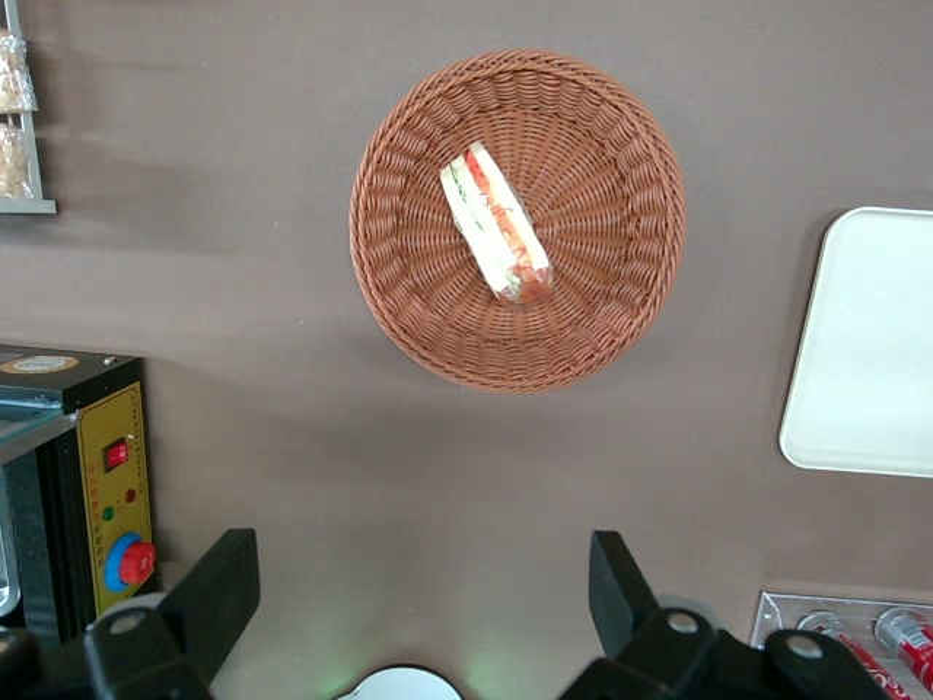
Aligning with the sandwich near <496, 226>. Lateral correction? Vertical correction?
[A] left 3.4 centimeters and up 10.6 centimeters
[B] right 3.4 centimeters and down 10.6 centimeters
[C] right 3.4 centimeters and up 10.6 centimeters
[D] left 3.4 centimeters and down 10.6 centimeters
Answer:
[C]
What is the forward (approach-axis) distance from the jaw tips to the basket near <620, 292>?
[A] 22.7 centimeters
[B] 38.2 centimeters
Answer:
[B]
The gripper should point straight at the basket near <620, 292>. How far must it move in each in-plane direction?
[A] right 15.5 centimeters and down 5.1 centimeters
[B] left 15.5 centimeters and down 5.1 centimeters
[C] left 15.5 centimeters and up 5.1 centimeters
[D] right 15.5 centimeters and up 5.1 centimeters
Answer:
[D]
Looking down the gripper's axis, how far ahead of the tips is the sandwich near <496, 226>?
[A] 30.0 centimeters
[B] 49.3 centimeters
Answer:
[A]
